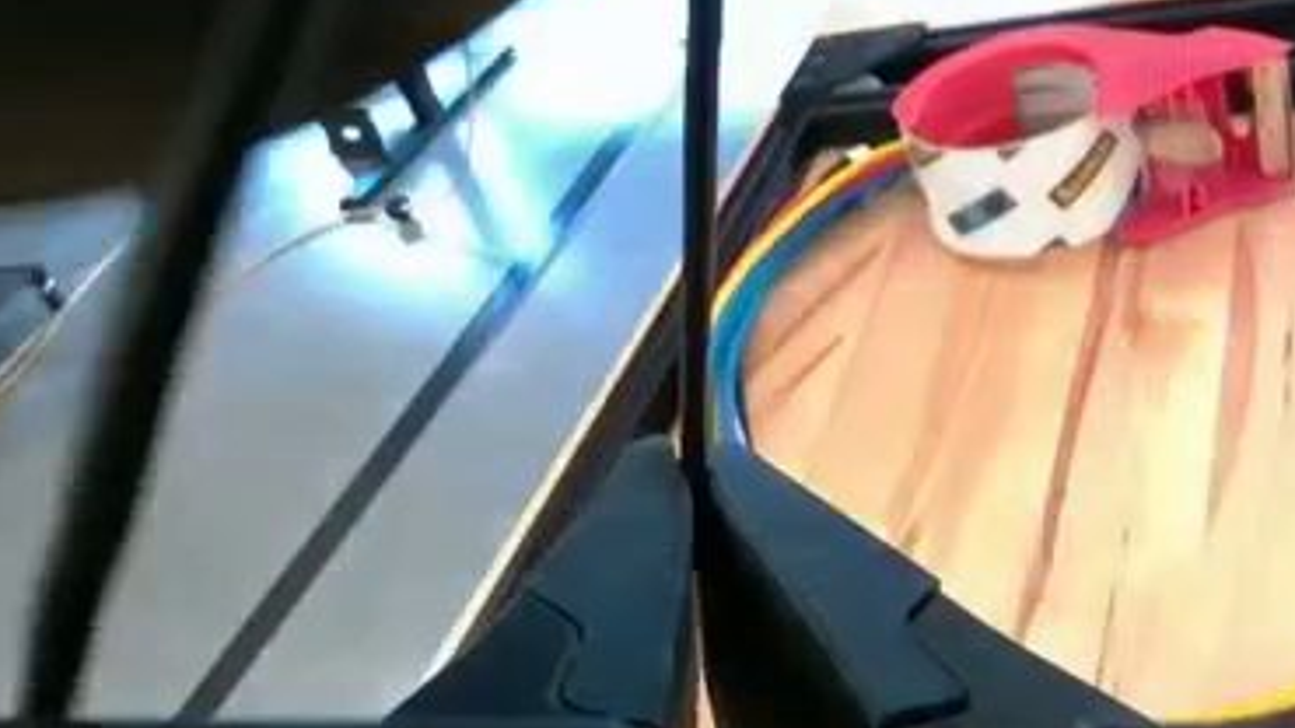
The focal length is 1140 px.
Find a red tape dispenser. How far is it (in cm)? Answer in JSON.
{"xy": [1090, 131], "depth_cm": 39.8}
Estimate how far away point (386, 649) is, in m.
1.55
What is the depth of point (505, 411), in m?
1.88
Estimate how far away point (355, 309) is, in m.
2.35
